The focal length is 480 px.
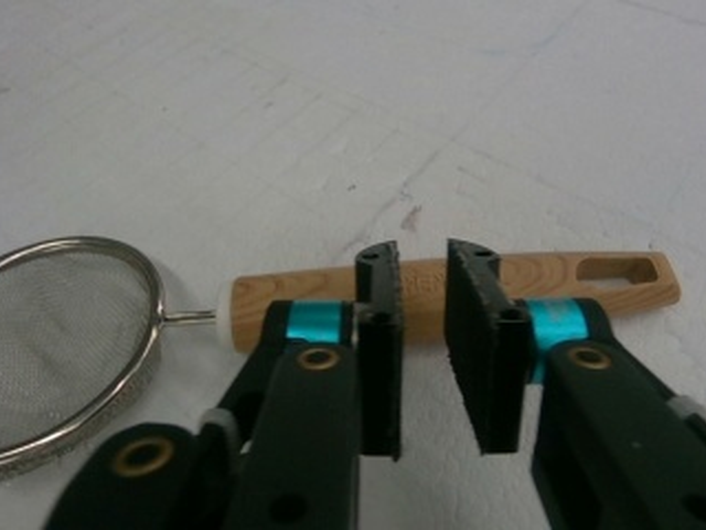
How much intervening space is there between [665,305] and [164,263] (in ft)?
0.49

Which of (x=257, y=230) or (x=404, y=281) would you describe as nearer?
(x=404, y=281)

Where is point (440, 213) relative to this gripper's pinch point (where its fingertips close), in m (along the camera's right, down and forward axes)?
(0.015, -0.023, 0.045)

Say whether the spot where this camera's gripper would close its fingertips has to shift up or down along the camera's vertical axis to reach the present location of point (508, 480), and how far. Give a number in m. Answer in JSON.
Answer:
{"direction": "down", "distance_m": 0.043}

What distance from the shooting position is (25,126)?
0.20m

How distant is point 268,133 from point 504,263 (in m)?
0.11

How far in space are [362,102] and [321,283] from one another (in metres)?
0.10

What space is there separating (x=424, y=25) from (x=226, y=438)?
0.21 meters

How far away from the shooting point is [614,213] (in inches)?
5.88

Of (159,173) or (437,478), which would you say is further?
(159,173)

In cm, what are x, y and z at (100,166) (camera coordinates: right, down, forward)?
(-9.7, -3.8, 18.7)

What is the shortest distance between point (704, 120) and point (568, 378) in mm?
160

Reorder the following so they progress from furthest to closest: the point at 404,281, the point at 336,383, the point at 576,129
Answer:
the point at 576,129, the point at 404,281, the point at 336,383

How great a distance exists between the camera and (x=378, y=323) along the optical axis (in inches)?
2.93

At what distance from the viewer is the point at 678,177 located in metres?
0.15

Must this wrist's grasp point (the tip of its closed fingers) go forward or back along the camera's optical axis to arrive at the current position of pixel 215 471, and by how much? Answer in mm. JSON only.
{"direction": "back", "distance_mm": 55}

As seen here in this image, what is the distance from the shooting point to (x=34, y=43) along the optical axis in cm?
24.2

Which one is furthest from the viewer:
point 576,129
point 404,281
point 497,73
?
point 497,73

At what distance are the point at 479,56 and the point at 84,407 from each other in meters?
0.19

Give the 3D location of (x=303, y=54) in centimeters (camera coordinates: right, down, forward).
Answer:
(-2.2, -9.5, 21.6)

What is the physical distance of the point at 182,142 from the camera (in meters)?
0.19

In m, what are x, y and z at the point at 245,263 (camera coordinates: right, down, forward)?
(-0.034, 0.000, 0.153)

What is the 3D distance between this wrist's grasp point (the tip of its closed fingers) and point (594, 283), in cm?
5.6

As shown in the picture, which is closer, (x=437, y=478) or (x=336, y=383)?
(x=336, y=383)

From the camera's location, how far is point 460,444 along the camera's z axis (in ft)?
0.38

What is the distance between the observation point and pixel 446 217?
15.5 centimetres

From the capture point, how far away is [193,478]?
52mm
